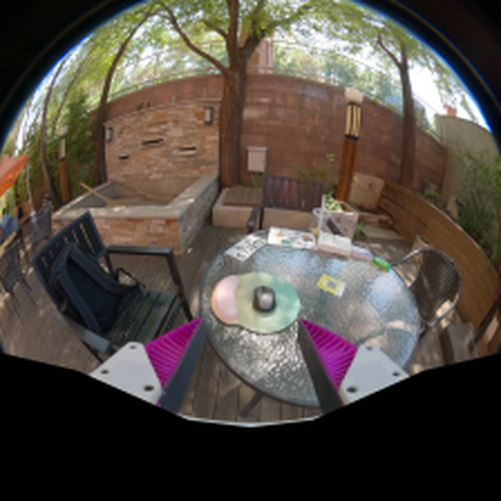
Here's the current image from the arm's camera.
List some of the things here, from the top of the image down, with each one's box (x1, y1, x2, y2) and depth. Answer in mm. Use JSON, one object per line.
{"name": "wooden lamp post", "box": [335, 87, 362, 201], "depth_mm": 1578}
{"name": "black metal armchair", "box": [246, 174, 322, 233], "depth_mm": 1469}
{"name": "wooden bench", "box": [224, 186, 262, 206], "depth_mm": 2856}
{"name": "black metal armchair", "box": [31, 212, 192, 362], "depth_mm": 818}
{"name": "green round placemat", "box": [237, 273, 300, 333], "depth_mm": 510}
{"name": "yellow card", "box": [318, 273, 344, 297], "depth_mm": 617}

